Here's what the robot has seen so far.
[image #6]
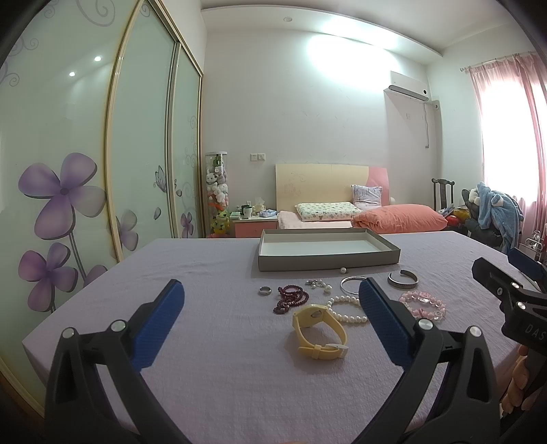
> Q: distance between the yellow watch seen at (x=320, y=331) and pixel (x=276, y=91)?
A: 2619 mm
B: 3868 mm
A
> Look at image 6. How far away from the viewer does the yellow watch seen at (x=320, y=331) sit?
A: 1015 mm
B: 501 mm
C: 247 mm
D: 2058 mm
C
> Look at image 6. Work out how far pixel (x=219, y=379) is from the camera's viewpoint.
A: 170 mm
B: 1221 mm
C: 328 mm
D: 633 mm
A
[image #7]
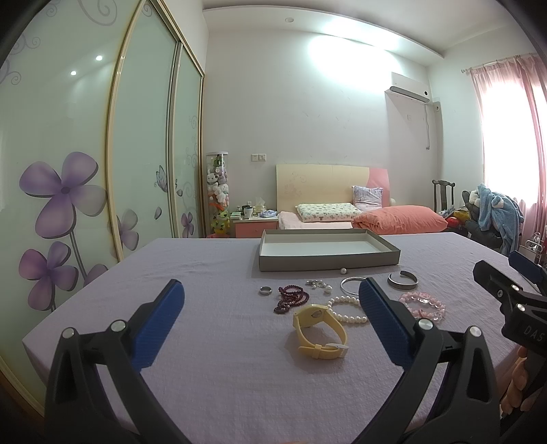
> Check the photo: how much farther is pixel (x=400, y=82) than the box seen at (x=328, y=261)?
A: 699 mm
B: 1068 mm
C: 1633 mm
C
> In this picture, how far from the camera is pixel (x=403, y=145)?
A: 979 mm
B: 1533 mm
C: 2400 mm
C
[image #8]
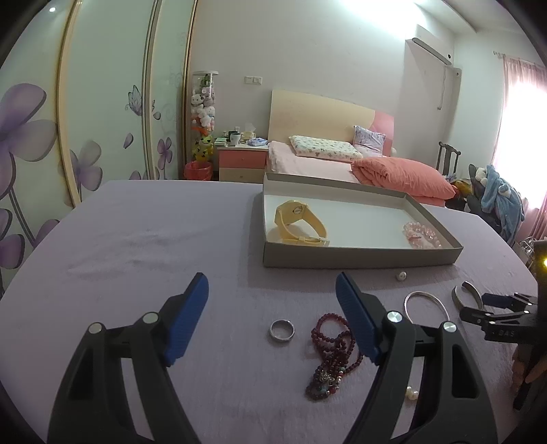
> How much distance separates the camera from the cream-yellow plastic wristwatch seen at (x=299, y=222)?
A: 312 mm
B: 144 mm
A
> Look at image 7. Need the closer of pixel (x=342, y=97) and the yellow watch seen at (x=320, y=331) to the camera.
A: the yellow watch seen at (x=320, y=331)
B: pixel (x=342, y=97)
A
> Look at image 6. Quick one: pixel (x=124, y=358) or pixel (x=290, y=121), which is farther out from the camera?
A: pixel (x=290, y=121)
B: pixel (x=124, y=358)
A
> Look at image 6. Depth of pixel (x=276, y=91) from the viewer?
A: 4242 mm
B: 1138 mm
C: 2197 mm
C
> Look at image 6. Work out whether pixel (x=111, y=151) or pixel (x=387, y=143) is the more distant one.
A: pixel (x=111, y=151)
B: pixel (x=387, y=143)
B
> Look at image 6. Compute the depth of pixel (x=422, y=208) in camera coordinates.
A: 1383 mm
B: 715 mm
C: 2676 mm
A
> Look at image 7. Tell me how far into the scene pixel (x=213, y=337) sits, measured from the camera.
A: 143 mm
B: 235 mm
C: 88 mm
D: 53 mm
B
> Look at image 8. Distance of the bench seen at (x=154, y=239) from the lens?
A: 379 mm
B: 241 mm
B
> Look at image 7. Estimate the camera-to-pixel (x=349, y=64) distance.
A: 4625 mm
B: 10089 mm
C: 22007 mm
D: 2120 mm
D
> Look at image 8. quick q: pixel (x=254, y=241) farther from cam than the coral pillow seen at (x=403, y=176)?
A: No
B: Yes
A
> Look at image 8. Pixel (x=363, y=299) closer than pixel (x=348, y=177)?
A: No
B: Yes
B
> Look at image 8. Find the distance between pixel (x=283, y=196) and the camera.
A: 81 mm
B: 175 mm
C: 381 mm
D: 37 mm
C
